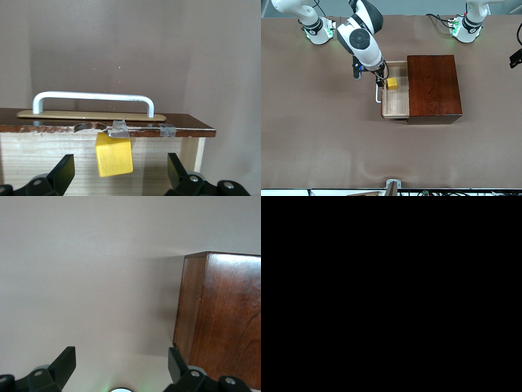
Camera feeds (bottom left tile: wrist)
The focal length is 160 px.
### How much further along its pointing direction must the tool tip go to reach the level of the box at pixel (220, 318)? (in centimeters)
22.1 cm ahead.

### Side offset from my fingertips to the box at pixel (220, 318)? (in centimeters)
Roughly 22.8 cm right for the box at pixel (220, 318).

